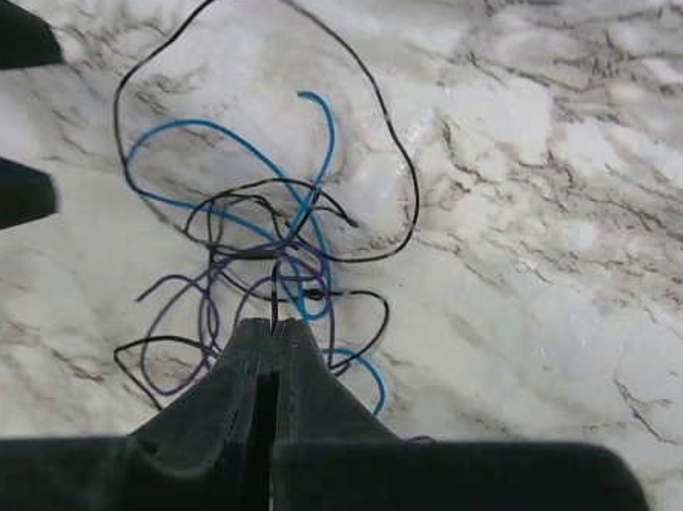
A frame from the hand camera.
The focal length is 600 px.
Of the two, pixel (152, 31) and pixel (631, 465), the farther is pixel (152, 31).
Of the two, pixel (51, 189) and pixel (31, 281), the farther is pixel (31, 281).
The range from the camera to pixel (9, 264) is 11.2 inches.
Looking through the camera, pixel (266, 75) is about 10.0 inches away.
The depth of pixel (215, 118) is 10.2 inches.
The distance from pixel (215, 118) to pixel (152, 31) is 2.1 inches.
